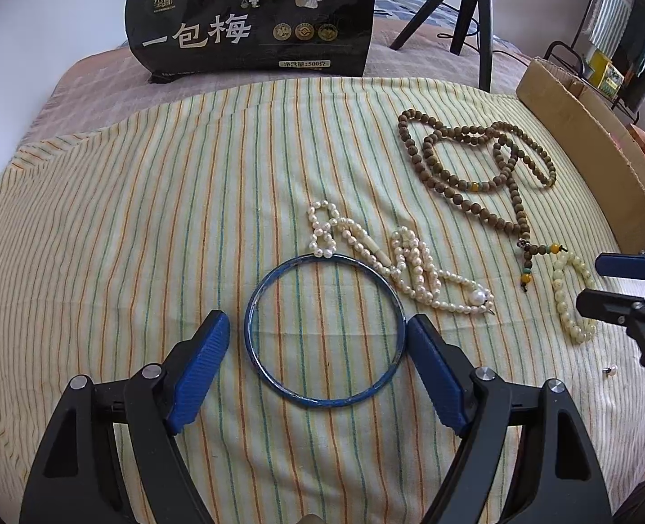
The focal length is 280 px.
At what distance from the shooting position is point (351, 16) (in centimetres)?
16.1

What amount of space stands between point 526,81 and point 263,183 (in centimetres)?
33.5

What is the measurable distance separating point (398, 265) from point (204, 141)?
0.143 metres

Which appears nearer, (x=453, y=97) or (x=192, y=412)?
(x=192, y=412)

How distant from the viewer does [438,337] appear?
0.095 m

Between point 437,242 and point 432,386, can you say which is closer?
point 432,386

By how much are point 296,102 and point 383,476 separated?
0.233 metres

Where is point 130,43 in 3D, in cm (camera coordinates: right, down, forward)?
(-19.0, -21.1, 15.7)

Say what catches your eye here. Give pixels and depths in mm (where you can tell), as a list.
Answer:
- striped cloth (134, 230): 128 mm
- pearl strand (404, 266)
- blue bangle (324, 331)

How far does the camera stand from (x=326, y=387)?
0.349 feet

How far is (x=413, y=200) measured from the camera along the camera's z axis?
0.494 feet

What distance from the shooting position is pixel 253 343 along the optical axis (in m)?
0.112

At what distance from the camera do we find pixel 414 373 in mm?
110

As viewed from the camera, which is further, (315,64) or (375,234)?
(315,64)

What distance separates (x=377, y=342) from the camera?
0.116 meters

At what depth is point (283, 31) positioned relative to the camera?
17.3 cm

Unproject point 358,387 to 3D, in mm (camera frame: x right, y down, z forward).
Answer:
(15, 53, 107)

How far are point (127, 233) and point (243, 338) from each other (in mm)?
91
